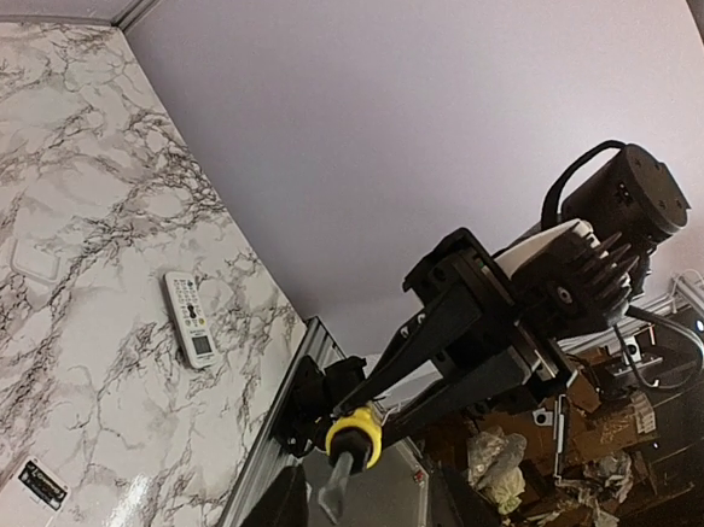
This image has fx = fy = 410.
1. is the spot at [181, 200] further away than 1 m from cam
no
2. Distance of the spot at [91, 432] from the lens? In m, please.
Its depth is about 0.324 m.
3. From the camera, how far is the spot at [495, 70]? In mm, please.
I'd estimate 587 mm.
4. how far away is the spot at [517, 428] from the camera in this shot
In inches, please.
About 91.2 in from the camera.
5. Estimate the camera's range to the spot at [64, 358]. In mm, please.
The camera is 333 mm from the spot at [64, 358].
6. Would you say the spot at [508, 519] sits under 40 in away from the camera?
no
